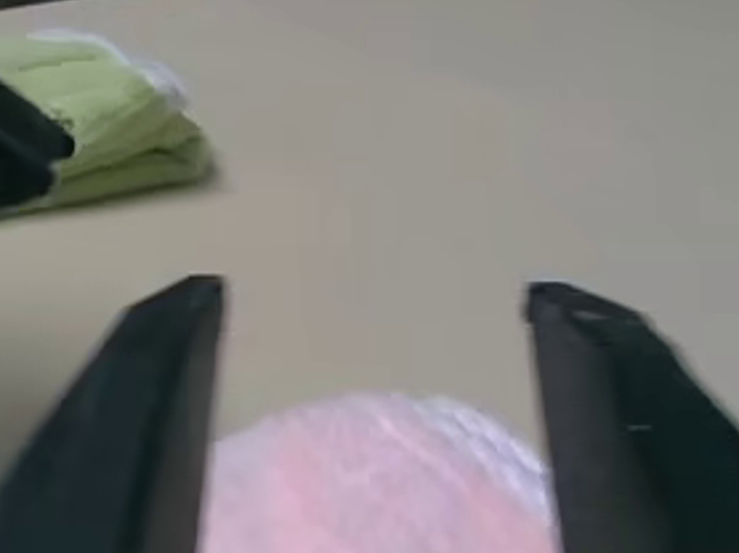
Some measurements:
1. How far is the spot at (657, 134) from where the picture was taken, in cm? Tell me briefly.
The spot at (657, 134) has a depth from the camera of 55.2cm.
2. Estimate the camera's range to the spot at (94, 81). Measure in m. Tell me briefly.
In camera coordinates, the spot at (94, 81) has a depth of 0.459m.
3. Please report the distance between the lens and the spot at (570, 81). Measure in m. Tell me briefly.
In this image, the depth of the spot at (570, 81) is roughly 0.623m.
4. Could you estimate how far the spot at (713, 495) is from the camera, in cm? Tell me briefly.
The camera sees the spot at (713, 495) at a depth of 8.8cm.
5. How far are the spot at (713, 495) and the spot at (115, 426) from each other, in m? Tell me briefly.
The 3D distance between the spot at (713, 495) and the spot at (115, 426) comes to 0.051m.
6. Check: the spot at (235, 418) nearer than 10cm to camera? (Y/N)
N.
